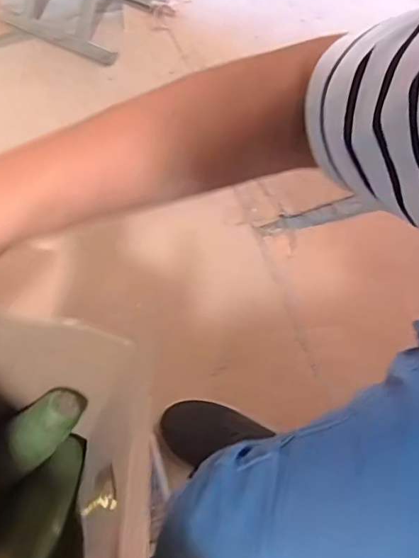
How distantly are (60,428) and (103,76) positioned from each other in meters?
0.788

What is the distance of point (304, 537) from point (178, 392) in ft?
1.498

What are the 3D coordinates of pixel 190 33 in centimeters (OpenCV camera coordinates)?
(-4.6, -56.3, 107.7)

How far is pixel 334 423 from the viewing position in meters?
0.348

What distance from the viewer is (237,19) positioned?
1.125 m

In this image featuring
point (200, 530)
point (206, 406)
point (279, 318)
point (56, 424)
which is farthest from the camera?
point (279, 318)

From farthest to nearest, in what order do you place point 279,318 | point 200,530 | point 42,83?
point 42,83
point 279,318
point 200,530

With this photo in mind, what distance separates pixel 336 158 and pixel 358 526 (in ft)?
0.659

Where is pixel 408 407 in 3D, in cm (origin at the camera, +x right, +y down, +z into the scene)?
(13.8, 8.9, 36.0)

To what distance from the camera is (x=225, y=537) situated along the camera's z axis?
261 mm

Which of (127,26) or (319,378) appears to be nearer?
(319,378)

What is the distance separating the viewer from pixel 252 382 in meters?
0.750

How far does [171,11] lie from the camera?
42.77 inches

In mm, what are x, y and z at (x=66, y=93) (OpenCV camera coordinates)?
(-299, -390, 972)

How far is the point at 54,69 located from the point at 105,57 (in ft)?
0.363

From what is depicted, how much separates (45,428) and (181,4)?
1.034 meters

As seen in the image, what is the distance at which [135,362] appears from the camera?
71.7 cm

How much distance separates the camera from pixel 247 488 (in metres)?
0.287

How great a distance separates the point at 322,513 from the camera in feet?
0.923

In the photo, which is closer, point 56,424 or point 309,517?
point 309,517

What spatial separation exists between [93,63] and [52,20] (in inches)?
7.33

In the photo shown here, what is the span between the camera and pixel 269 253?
0.844 meters
